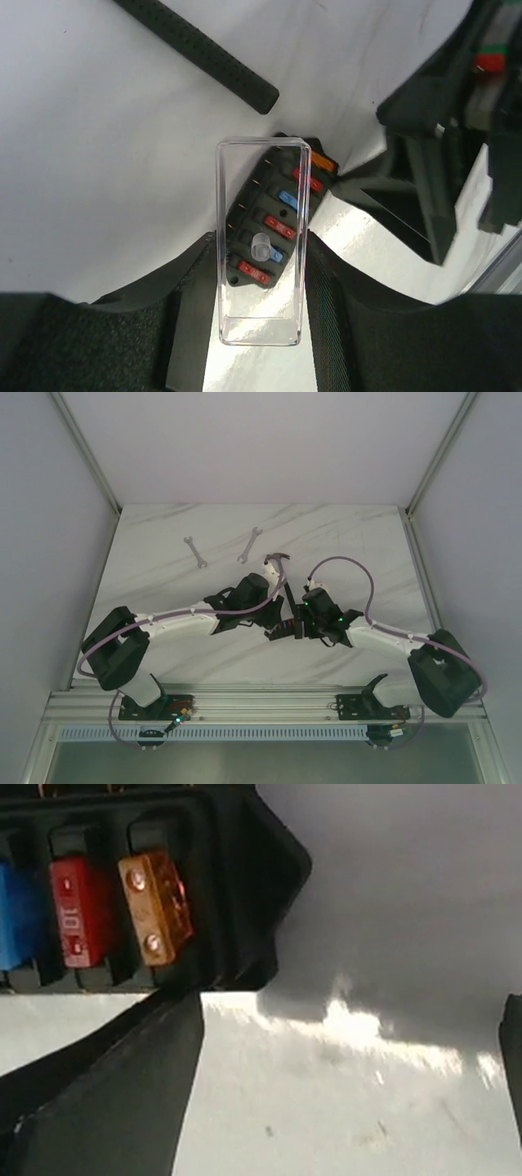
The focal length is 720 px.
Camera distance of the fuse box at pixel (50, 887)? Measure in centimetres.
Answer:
14.2
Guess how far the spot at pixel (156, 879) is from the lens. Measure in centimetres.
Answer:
12.7
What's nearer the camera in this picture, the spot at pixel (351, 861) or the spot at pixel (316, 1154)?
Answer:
spot at pixel (351, 861)
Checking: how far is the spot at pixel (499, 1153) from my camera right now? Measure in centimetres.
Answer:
15.9
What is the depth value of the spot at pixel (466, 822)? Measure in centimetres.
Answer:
13.5
